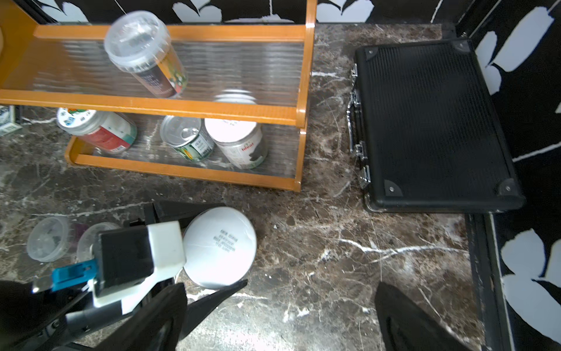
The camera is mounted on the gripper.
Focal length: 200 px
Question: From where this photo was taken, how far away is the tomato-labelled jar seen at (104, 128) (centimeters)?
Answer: about 36.1 cm

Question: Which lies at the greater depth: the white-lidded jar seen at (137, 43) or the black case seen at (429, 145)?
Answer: the black case

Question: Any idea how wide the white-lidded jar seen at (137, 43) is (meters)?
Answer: about 0.058 m

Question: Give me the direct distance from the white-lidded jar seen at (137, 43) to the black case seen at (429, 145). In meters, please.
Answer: about 0.418 m

